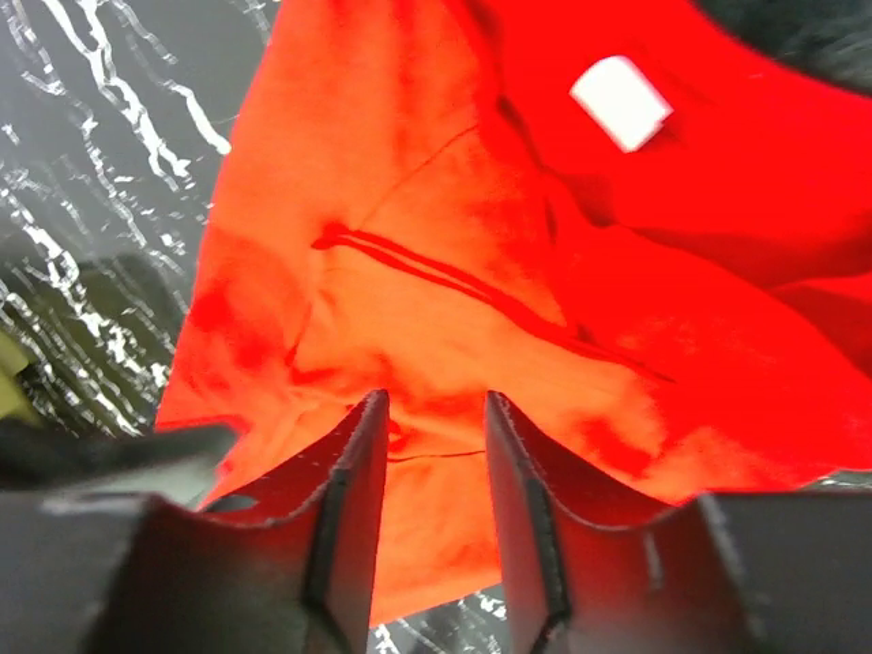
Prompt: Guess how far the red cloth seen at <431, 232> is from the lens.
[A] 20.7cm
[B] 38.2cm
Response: [A] 20.7cm

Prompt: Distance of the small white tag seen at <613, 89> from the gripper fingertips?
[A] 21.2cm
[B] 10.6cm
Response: [B] 10.6cm

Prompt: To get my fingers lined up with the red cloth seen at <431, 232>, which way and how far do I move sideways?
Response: Left by 0.2cm.

